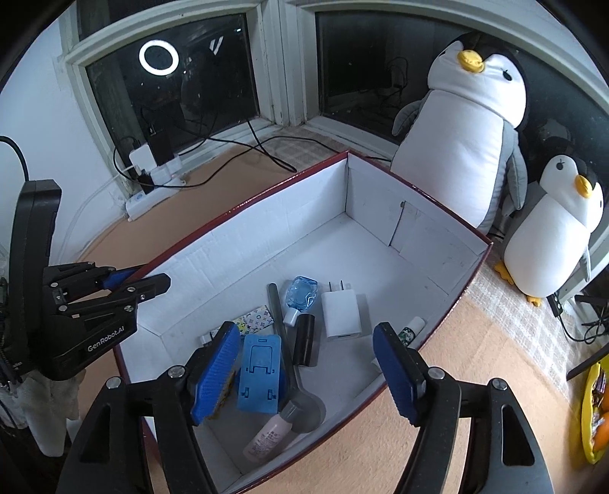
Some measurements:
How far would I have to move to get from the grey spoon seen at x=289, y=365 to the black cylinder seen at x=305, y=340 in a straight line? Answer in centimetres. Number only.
2.9
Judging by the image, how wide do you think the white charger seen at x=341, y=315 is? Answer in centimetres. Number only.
3.6
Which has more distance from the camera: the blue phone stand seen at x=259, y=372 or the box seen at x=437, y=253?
box
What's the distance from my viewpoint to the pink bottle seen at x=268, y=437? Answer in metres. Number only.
0.159
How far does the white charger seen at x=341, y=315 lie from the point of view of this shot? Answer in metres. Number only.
0.223
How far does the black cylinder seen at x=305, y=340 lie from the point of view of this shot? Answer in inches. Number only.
8.7
